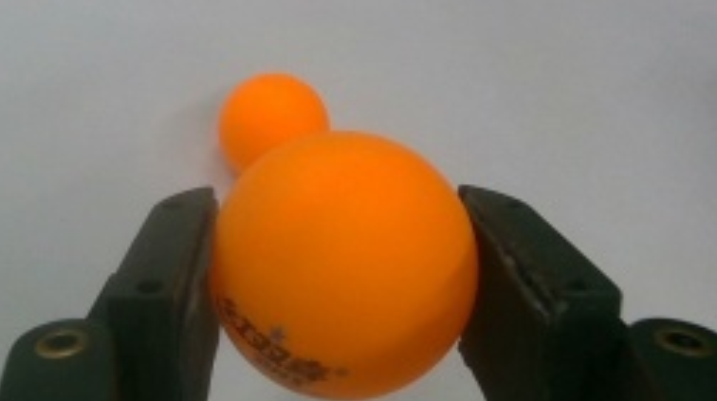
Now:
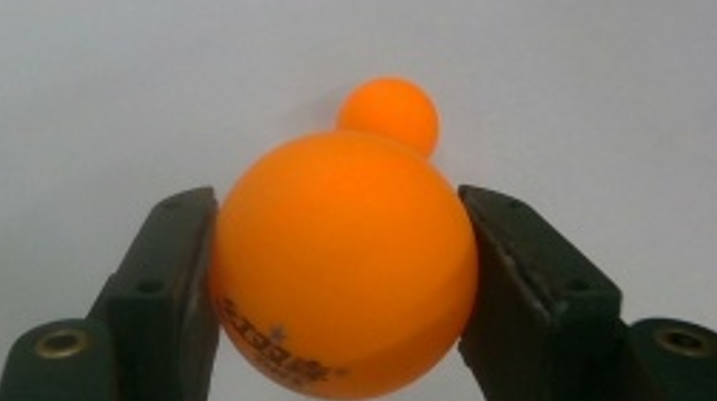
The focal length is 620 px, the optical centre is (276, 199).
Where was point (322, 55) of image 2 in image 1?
[216, 49]
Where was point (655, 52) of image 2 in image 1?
[579, 32]
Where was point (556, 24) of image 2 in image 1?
[474, 6]
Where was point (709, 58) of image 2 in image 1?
[635, 36]
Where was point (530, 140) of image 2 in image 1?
[444, 132]
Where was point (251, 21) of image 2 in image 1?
[136, 15]
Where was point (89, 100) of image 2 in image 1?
out of view
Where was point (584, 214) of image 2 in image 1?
hidden
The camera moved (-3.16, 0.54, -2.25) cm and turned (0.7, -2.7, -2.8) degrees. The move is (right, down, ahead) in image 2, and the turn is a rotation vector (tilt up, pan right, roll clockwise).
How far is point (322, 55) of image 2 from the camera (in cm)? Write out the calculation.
In image 1: (216, 49)
Lens distortion: small
With the camera's turn undone = (216, 49) rotated by (-0.7, 2.7, 2.8) degrees = (253, 55)
Parallax in x = 253 - 322 = -69 px
Pixels from centre = 253 - 276 = -23 px
Depth = (focal length * move right - pixels from centre * move ahead) / parallax = (620 * (-3.16) - (-23) * (-2.25)) / (-69) = (-1959.2 - 51.75) / (-69) = -2010.95 / (-69) = 29.1 cm
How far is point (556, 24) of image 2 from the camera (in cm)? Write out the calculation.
In image 1: (474, 6)
Lens distortion: small
With the camera's turn undone = (474, 6) rotated by (-0.7, 2.7, 2.8) degrees = (515, 22)
Parallax in x = 515 - 556 = -41 px
Pixels from centre = 515 - 276 = 239 px
Depth = (focal length * move right - pixels from centre * move ahead) / parallax = (620 * (-3.16) - 239 * (-2.25)) / (-41) = (-1959.2 - (-537.75)) / (-41) = -1421.45 / (-41) = 34.7 cm
